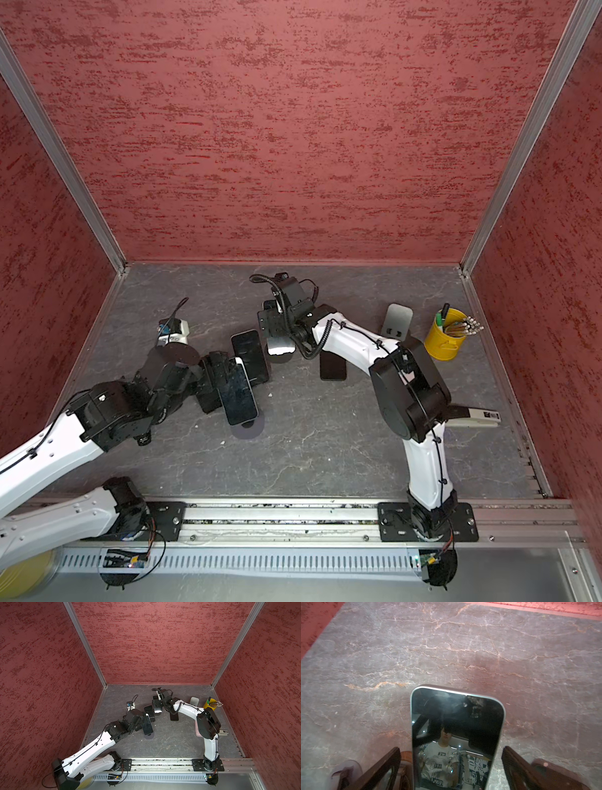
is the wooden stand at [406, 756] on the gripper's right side No
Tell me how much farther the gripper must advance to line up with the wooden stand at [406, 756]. 6.1 centimeters
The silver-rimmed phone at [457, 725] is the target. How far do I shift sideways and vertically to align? 0.7 centimeters to the right, 3.1 centimeters up
